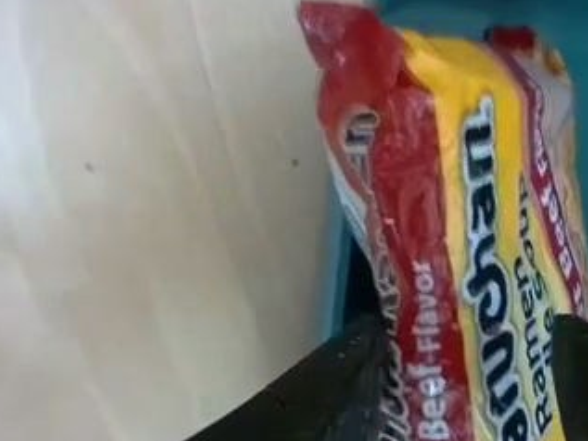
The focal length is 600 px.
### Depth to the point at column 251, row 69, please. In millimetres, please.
172 millimetres

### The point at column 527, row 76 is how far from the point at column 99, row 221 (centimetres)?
11.4 centimetres

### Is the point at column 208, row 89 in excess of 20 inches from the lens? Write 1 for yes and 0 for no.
0

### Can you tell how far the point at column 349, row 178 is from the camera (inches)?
4.3 inches

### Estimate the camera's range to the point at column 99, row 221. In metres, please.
0.166 metres

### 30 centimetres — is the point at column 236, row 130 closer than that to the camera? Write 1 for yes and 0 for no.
1

